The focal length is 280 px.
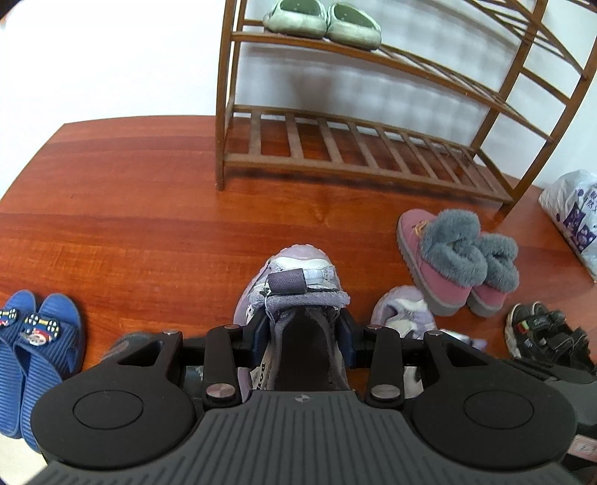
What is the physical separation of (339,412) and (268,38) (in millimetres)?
355

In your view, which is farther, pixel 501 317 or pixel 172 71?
pixel 172 71

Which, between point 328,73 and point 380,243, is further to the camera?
point 328,73

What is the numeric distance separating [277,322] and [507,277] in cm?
34.3

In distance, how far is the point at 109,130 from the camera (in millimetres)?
496

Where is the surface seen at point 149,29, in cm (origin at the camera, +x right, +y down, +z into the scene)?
(-33.5, -46.5, 39.4)

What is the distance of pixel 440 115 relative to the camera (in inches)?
24.67

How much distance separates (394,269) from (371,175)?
0.546ft

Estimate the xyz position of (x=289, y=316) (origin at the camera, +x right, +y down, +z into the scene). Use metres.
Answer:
(-0.007, 0.034, 0.131)

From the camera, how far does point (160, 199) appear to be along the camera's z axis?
15.56 inches

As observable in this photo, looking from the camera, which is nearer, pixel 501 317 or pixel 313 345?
pixel 313 345

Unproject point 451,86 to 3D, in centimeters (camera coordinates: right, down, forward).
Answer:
(21.8, -23.8, 32.7)

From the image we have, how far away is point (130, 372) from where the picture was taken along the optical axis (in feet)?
0.203

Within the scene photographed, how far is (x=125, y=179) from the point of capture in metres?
0.407

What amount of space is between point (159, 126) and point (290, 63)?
0.323 meters

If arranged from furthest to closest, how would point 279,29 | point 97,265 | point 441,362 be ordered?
point 97,265 → point 279,29 → point 441,362

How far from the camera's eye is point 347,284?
1.204ft

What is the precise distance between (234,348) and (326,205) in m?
0.385

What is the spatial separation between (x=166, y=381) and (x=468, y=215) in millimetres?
389

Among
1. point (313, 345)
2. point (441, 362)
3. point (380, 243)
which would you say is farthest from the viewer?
point (380, 243)

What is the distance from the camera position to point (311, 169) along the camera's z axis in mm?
433

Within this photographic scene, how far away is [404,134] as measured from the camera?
61.0 cm

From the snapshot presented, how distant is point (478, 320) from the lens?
1.207ft
